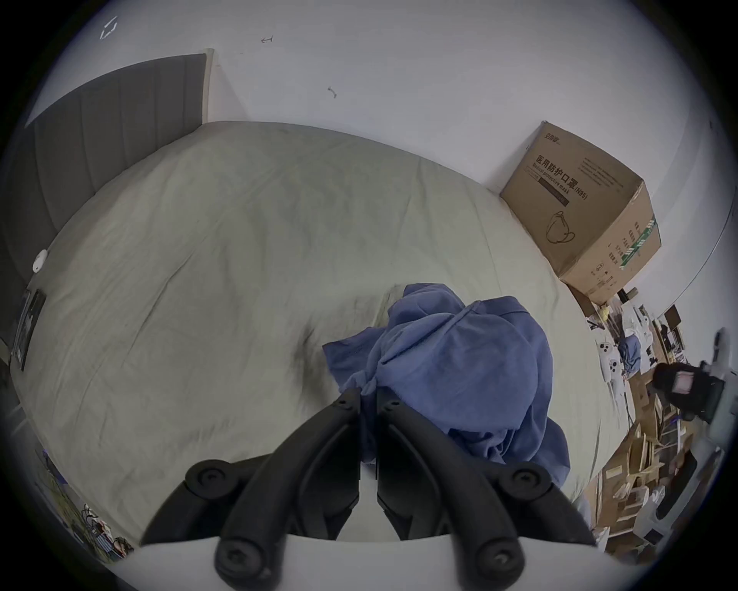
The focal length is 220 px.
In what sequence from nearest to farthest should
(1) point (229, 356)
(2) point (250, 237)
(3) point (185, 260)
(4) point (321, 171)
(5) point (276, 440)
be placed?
(5) point (276, 440)
(1) point (229, 356)
(3) point (185, 260)
(2) point (250, 237)
(4) point (321, 171)

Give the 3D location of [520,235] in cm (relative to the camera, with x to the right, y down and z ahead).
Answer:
(53.6, -21.7, 63.7)

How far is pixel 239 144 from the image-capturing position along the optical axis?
0.458 metres

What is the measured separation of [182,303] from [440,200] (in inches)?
23.10

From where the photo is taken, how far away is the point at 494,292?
1.167 feet

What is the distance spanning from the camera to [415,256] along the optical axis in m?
0.340

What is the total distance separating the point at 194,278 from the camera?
20.4 cm

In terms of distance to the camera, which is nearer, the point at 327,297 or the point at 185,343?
the point at 185,343

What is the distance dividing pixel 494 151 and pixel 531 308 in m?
0.848

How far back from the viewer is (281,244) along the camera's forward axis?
27.2 cm

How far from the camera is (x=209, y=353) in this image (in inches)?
6.62

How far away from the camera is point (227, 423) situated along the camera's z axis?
0.459 ft

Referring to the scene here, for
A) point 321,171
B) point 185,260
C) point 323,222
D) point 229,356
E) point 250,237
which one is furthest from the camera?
point 321,171

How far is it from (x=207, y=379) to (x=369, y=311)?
0.612 feet

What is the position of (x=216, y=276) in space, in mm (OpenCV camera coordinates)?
(-180, -24, 216)

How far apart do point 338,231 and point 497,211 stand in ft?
2.212

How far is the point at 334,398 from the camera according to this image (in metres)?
0.184

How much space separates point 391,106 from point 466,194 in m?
0.486

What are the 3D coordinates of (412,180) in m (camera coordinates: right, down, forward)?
(0.123, -0.329, 0.559)

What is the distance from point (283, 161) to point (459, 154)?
79.7cm

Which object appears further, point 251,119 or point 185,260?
point 251,119

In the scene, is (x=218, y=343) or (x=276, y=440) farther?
(x=218, y=343)

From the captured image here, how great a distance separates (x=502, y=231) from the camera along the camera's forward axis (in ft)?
1.864
